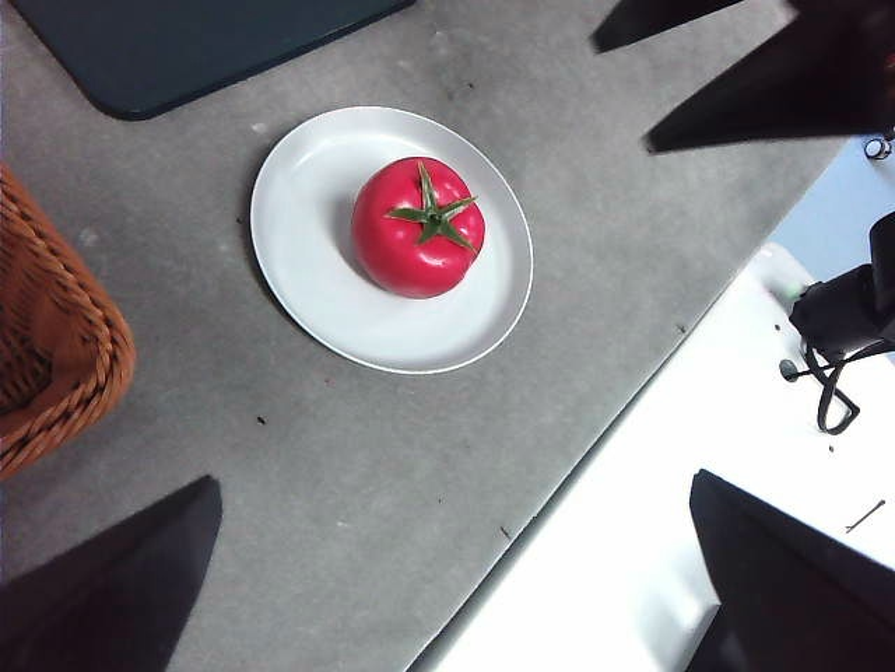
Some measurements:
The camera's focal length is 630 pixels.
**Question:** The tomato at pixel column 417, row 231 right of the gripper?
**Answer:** Nope.

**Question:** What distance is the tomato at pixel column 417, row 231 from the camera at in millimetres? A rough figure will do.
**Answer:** Approximately 366 millimetres.

